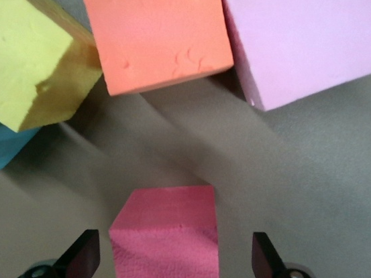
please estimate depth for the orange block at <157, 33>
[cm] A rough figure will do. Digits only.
12
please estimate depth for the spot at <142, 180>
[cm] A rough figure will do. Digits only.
20
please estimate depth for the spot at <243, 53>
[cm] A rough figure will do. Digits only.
12
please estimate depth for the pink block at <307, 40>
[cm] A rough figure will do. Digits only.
11
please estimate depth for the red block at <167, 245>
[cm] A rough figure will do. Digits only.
14
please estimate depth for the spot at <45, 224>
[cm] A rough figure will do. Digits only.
21
